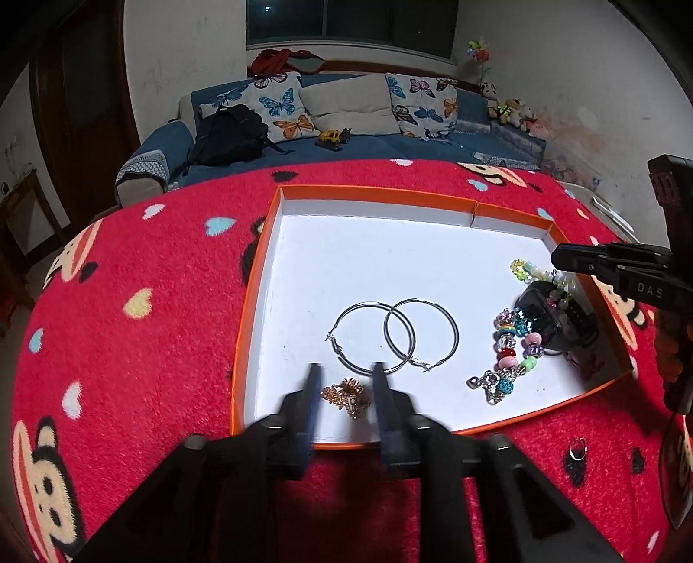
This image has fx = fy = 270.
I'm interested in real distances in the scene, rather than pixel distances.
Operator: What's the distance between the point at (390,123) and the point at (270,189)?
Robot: 155.3 cm.
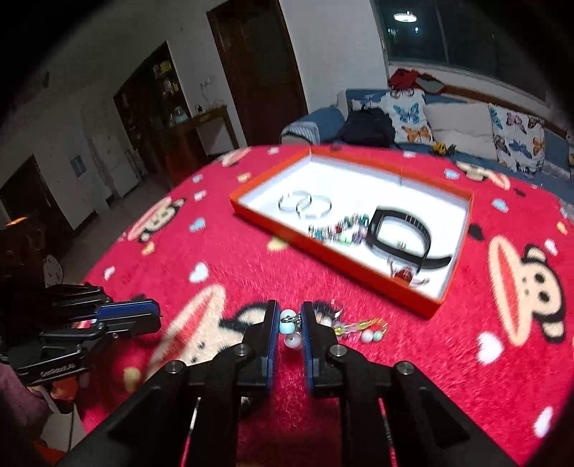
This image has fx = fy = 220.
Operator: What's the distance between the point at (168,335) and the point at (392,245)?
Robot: 25.3 cm.
